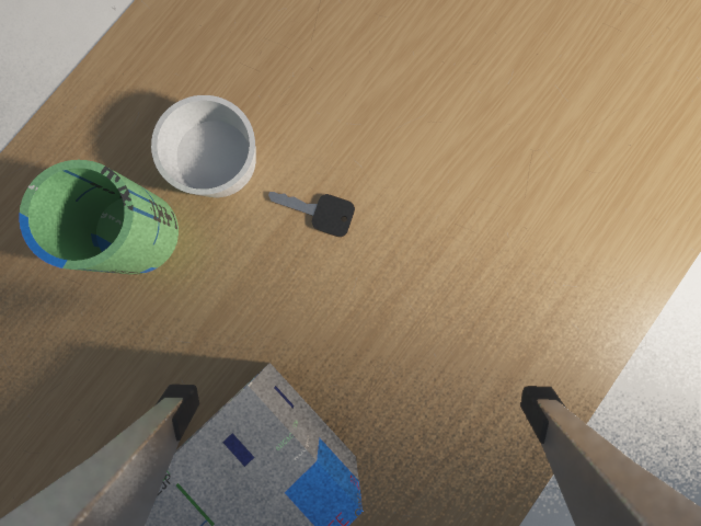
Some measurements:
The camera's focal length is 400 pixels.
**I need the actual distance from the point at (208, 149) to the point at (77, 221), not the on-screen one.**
~8.4 cm

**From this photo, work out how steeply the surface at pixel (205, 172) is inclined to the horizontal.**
~0 degrees

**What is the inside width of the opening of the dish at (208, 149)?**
~5.2 cm

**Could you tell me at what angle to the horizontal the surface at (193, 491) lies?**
~0 degrees

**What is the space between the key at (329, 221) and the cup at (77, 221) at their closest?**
~5.9 cm

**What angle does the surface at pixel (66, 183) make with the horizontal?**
~90 degrees

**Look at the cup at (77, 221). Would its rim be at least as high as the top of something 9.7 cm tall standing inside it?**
no

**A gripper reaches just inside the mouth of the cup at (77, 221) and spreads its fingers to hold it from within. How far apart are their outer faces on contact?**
~4.5 cm

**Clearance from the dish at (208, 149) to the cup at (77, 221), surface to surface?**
~1.2 cm

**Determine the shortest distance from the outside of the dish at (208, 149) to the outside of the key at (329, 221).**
~1.5 cm

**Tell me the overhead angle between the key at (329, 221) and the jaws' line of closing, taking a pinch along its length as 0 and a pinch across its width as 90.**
~19 degrees

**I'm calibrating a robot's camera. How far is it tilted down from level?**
~85 degrees

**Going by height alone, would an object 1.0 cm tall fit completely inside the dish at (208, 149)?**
yes

